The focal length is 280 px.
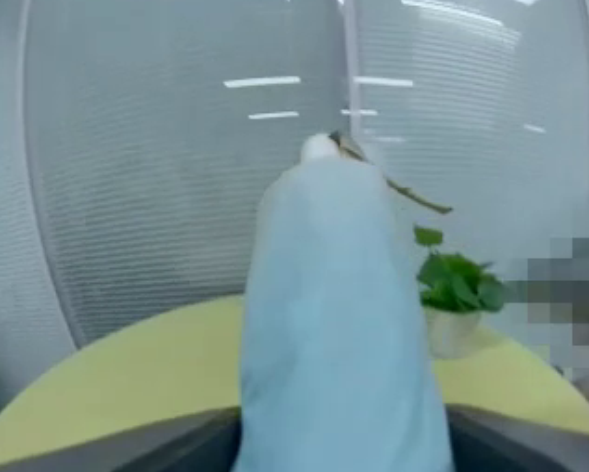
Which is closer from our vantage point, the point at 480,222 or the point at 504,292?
the point at 504,292

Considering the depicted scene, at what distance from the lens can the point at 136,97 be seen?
76.1 centimetres

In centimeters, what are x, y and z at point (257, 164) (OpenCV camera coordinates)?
(-10.8, -20.7, 80.9)

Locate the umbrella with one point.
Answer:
[333, 391]

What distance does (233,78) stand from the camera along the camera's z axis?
2.497ft

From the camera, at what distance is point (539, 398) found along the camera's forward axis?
27.8cm

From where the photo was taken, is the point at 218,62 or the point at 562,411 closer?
the point at 562,411

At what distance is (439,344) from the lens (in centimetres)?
42.1

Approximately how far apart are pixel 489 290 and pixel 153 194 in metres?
0.889

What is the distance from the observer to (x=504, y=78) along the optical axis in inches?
29.97

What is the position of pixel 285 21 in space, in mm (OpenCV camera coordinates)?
(-40, -627, 729)

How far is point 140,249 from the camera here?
84.8 centimetres

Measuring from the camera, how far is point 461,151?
81.1 centimetres

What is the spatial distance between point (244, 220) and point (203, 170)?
0.620 feet

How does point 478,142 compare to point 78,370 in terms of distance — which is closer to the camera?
point 78,370

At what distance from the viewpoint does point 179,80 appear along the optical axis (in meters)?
0.757

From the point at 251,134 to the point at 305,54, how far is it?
0.918ft

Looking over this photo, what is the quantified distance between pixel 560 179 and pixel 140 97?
1.497 m
